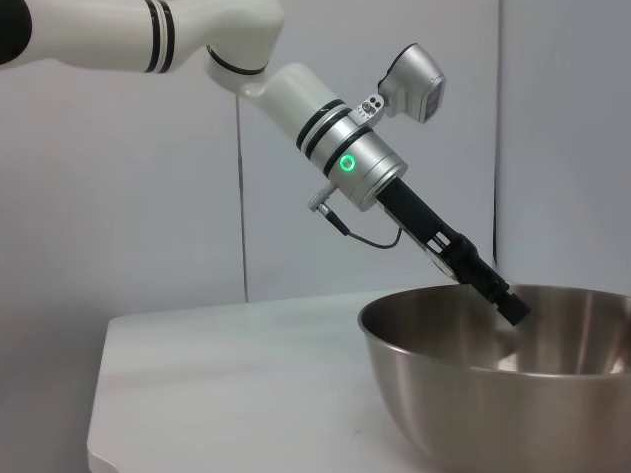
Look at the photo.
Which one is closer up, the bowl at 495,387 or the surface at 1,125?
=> The bowl at 495,387, by the look of it.
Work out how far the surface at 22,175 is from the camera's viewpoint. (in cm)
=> 76.9cm from the camera.
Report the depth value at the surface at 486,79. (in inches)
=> That's 36.4in.
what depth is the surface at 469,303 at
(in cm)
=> Estimated at 54.1cm.
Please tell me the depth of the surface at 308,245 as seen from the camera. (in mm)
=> Its depth is about 886mm.
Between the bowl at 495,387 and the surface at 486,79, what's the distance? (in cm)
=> The distance is about 67.4cm.
